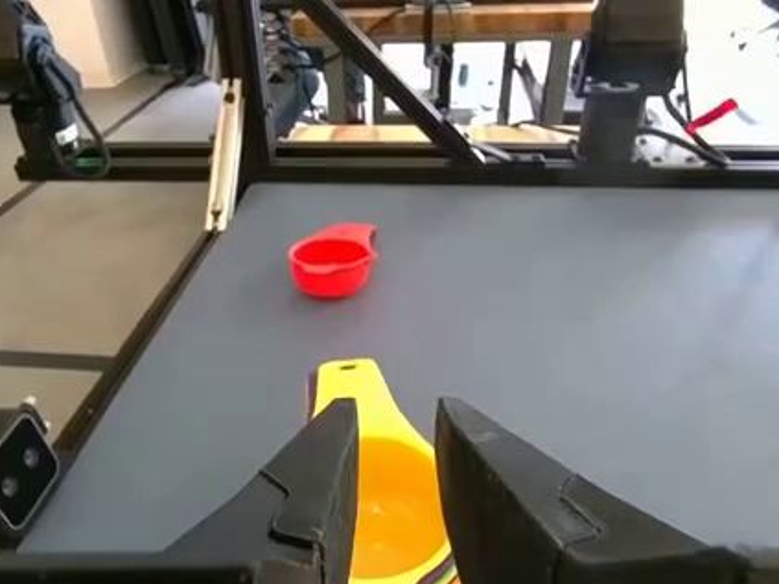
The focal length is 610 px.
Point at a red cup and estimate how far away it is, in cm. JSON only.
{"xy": [332, 262], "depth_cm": 47.0}
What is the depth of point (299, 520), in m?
0.065
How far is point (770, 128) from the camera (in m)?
0.596
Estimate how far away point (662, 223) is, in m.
0.527
